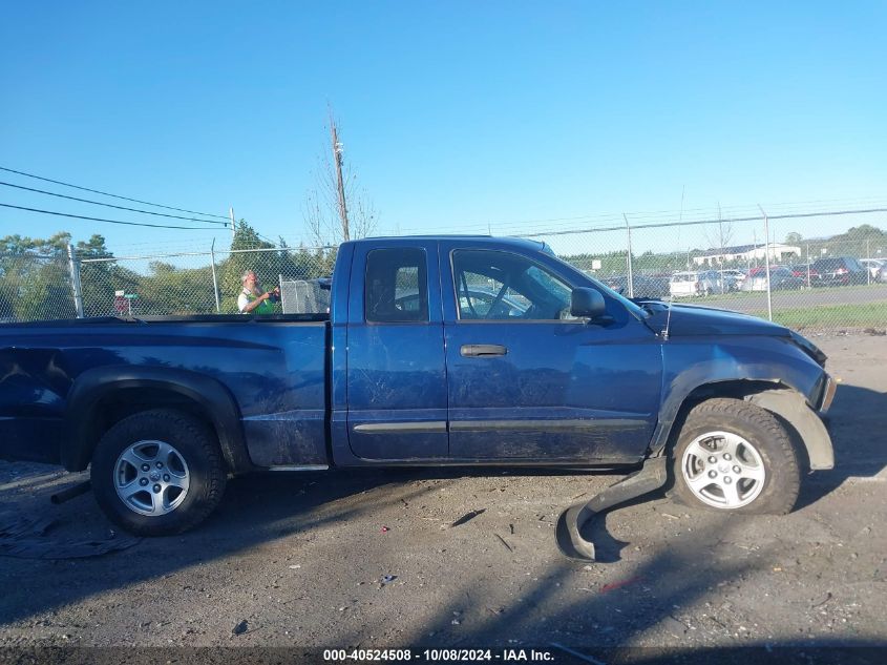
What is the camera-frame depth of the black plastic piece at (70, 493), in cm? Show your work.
Opposite edges: (50, 502), (91, 484)
Real size across the line of sight ≈ 31.3 cm
Size in the image = √((91 − 50)² + (502 − 484)²) = 45 px
Focal length ≈ 680 px
Distance = focal length × real size / size in the image = 680 × 31.3 / 45 = 473.0 cm
